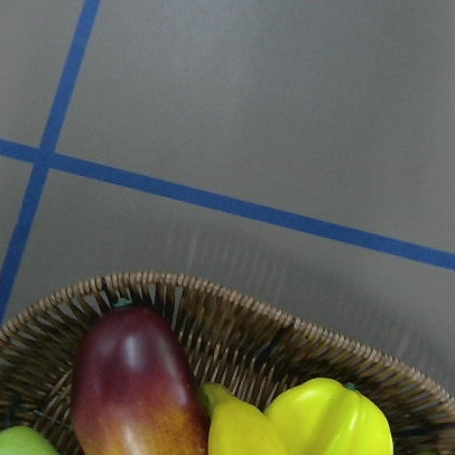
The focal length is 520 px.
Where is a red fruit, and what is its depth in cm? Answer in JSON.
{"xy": [135, 404], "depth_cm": 25.0}
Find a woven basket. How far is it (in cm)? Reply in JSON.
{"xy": [242, 343], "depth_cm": 29.8}
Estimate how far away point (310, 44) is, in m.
0.334
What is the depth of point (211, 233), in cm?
32.2
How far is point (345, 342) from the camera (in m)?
0.272
